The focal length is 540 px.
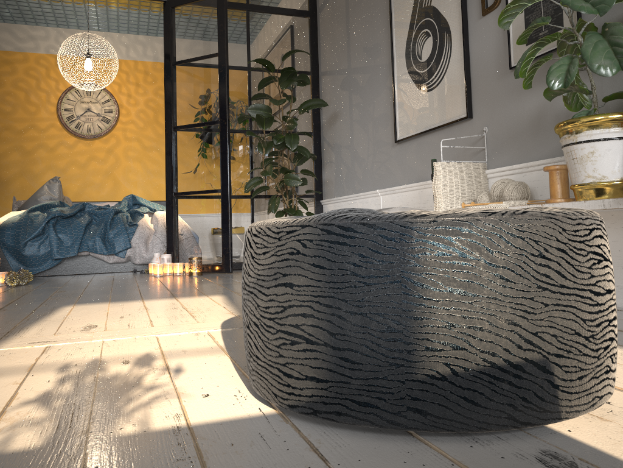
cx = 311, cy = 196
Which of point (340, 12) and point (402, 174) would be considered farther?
point (340, 12)

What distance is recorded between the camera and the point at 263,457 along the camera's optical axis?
0.76m

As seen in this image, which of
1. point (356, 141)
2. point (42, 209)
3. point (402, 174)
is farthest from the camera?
point (42, 209)

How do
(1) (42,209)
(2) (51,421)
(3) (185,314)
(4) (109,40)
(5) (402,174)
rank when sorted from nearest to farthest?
(2) (51,421) → (3) (185,314) → (5) (402,174) → (1) (42,209) → (4) (109,40)

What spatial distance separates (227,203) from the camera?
13.9 feet

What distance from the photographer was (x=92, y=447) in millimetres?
811

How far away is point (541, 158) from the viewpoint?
94.2 inches

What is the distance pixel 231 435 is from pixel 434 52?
2746 millimetres

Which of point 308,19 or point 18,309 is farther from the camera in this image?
point 308,19

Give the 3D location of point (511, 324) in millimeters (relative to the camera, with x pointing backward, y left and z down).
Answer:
(-779, -289, 184)

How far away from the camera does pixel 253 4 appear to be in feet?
16.0

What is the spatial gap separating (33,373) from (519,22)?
2.37 meters

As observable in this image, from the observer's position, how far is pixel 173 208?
4.49 metres

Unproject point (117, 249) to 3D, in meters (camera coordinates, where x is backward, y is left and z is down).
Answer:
(-4.65, 1.68, 0.45)

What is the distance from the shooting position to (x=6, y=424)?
93cm

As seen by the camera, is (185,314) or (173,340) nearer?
(173,340)

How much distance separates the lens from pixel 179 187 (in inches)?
176

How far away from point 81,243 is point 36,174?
98.5 inches

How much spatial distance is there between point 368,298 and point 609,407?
50cm

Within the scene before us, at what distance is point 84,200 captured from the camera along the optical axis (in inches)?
266

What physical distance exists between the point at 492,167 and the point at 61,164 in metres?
5.67

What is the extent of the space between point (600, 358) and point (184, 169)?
395cm

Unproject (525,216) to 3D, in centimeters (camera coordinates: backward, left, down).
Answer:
(-82, -32, 3)
